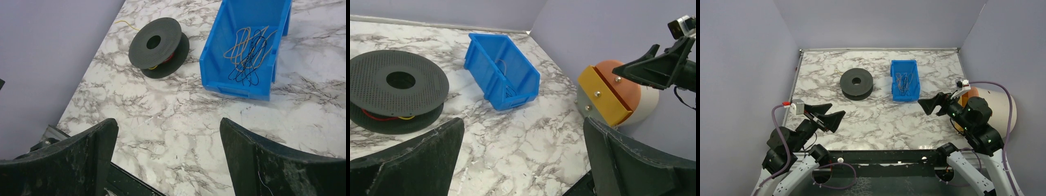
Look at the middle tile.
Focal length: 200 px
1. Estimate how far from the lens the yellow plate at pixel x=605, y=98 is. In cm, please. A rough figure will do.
around 67 cm
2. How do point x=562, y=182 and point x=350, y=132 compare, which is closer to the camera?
point x=350, y=132
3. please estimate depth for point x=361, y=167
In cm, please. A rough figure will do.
around 6 cm
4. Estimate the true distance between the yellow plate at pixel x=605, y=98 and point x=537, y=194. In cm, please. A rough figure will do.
around 38 cm
